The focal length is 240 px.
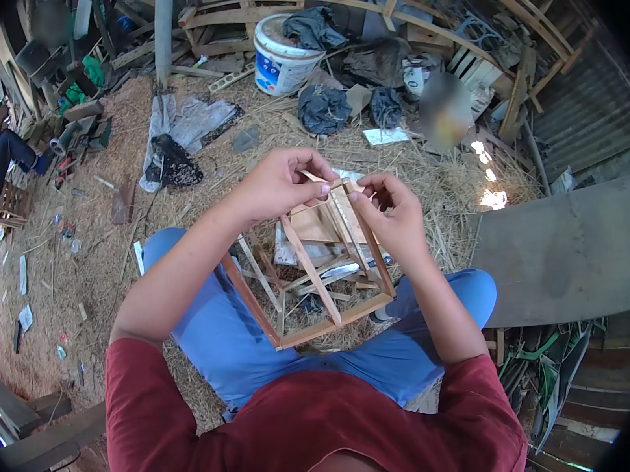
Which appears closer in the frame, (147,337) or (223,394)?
(147,337)

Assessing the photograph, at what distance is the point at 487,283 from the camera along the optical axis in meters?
0.421

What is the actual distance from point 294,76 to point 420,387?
1157mm

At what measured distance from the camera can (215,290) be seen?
0.353m

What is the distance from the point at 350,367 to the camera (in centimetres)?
45.8

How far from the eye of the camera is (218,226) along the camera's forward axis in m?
0.260

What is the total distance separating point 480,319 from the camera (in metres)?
0.406

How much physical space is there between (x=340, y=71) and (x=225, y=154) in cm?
81.7

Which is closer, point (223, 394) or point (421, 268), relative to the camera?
point (421, 268)

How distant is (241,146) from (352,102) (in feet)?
1.803

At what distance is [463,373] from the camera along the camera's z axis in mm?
283

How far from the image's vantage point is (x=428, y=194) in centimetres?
101.0

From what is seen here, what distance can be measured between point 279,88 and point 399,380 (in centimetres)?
116.8

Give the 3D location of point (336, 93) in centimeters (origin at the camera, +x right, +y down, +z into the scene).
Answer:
(10.3, -62.5, 93.1)

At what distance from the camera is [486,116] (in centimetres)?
116.9

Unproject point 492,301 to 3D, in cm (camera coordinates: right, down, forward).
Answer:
(38.4, 13.8, 40.4)

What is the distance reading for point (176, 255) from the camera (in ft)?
0.819

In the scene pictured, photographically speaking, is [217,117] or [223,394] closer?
[223,394]

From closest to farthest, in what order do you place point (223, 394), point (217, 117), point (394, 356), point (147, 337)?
point (147, 337) < point (223, 394) < point (394, 356) < point (217, 117)

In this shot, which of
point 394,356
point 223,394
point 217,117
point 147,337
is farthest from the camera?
point 217,117

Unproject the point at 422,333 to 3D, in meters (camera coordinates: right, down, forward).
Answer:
(0.233, 0.205, 0.451)

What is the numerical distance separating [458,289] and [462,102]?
3.825 feet

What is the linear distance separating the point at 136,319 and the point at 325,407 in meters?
0.264
